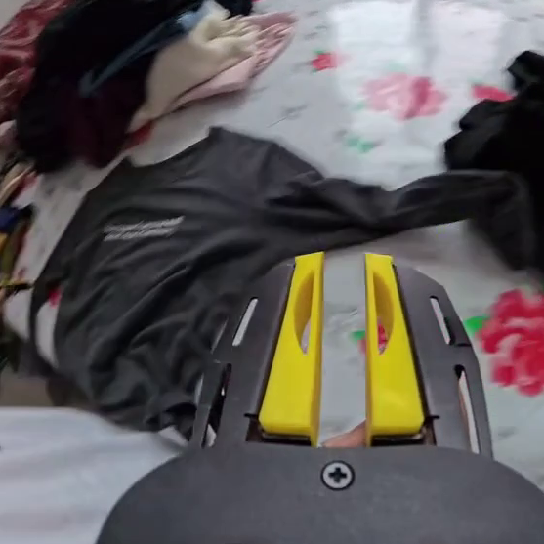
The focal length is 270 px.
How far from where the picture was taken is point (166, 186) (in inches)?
22.56

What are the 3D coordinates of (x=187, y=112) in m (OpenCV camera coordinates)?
(-0.242, -0.414, 0.651)

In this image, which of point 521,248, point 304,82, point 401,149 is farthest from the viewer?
point 304,82

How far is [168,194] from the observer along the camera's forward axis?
560 mm

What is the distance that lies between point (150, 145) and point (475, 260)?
786 millimetres

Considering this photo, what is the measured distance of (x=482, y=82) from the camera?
372 mm

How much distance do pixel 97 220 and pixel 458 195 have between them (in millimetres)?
781

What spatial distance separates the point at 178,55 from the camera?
524 millimetres

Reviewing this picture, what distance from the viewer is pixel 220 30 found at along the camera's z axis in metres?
0.563

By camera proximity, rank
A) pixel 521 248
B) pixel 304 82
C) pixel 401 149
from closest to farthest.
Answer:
pixel 521 248 → pixel 401 149 → pixel 304 82

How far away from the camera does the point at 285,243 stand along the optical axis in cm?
42.0

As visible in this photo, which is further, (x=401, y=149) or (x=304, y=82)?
(x=304, y=82)

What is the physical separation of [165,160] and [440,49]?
0.715 metres

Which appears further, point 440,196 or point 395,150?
point 395,150

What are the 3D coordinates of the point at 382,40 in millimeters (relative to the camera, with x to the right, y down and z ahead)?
(245, -581, 495)

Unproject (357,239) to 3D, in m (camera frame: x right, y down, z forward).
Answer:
(0.124, -0.047, 0.382)

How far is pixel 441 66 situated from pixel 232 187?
526mm

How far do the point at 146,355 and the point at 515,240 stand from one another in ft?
2.023

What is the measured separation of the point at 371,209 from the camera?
1.181 feet

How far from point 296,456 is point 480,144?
1.374 feet

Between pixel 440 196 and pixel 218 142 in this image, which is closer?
pixel 440 196

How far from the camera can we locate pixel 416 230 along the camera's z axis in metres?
0.358

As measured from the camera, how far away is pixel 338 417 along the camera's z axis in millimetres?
332
